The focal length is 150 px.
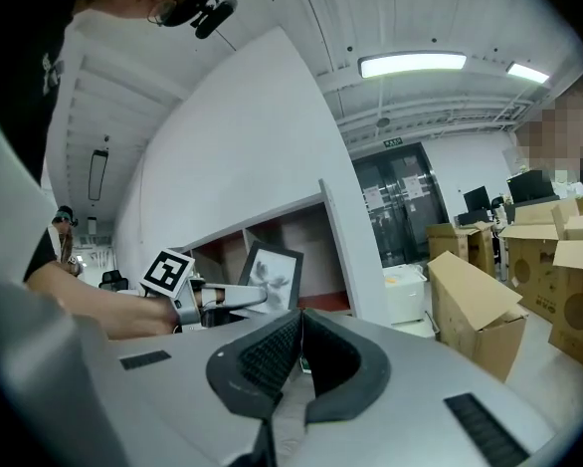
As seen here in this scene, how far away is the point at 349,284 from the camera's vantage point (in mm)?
317

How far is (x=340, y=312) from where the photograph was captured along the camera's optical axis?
1.071 feet

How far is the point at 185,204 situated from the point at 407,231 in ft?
11.00

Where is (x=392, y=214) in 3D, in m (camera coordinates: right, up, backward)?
(1.987, 0.378, -2.590)

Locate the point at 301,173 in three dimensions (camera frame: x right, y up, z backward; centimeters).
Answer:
(3.5, 21.0, -50.5)

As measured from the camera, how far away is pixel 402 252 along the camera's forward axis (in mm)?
2519

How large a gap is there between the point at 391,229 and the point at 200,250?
10.193 feet

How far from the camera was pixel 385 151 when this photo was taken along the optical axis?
2582 mm

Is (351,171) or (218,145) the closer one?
(351,171)

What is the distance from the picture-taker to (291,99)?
524 millimetres

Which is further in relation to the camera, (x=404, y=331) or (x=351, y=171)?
(x=404, y=331)

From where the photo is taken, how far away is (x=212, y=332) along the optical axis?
0.228 feet

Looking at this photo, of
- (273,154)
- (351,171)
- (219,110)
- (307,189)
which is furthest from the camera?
(219,110)

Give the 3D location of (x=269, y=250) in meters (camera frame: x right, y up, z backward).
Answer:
(-0.046, -0.035, -0.306)

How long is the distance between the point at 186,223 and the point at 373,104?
8.370 ft

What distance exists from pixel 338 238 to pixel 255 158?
49.1 cm

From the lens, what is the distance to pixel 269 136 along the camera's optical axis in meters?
0.56

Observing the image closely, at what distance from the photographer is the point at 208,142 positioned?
0.73m

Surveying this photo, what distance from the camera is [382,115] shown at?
5.272ft

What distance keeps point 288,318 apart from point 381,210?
10.477ft

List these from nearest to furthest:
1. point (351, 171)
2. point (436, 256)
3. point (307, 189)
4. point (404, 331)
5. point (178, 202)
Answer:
point (351, 171)
point (307, 189)
point (404, 331)
point (178, 202)
point (436, 256)

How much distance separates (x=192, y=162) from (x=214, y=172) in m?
0.27
